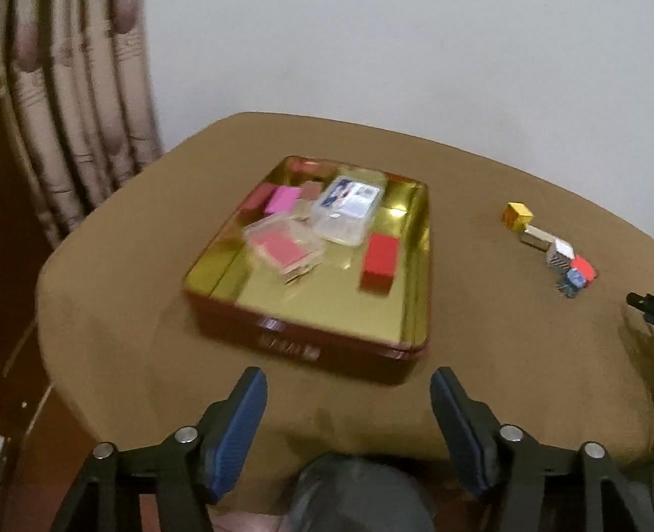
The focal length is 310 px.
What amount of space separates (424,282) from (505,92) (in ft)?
1.68

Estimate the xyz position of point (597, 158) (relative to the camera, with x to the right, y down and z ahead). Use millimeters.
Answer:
(599, -264, 463)

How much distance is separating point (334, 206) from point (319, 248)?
5.4 centimetres

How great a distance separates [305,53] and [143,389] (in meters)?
0.66

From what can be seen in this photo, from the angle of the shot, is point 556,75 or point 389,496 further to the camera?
point 556,75

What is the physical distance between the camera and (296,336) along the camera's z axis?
20.6 cm

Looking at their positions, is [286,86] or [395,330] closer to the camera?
[395,330]

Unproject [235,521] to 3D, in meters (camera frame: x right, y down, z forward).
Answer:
(-0.235, 0.598, 0.527)

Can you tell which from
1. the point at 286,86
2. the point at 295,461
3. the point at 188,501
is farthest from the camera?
the point at 286,86

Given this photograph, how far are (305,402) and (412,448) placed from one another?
0.295 ft

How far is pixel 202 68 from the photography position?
2.032 feet

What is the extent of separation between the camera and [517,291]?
301 mm

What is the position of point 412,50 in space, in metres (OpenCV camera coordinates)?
(0.155, -0.428, 0.482)

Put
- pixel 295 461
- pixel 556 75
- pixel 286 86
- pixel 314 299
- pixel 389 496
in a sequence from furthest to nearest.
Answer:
pixel 286 86, pixel 556 75, pixel 314 299, pixel 295 461, pixel 389 496

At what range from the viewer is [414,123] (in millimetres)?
597

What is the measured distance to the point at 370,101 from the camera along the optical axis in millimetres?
593

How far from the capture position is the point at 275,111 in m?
0.67

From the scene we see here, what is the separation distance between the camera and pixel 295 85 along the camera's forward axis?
0.61m

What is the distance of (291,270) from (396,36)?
517mm

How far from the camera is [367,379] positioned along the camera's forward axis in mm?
224

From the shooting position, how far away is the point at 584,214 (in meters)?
0.48

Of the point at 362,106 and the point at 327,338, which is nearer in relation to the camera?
the point at 327,338

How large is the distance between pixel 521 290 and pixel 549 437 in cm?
17.3
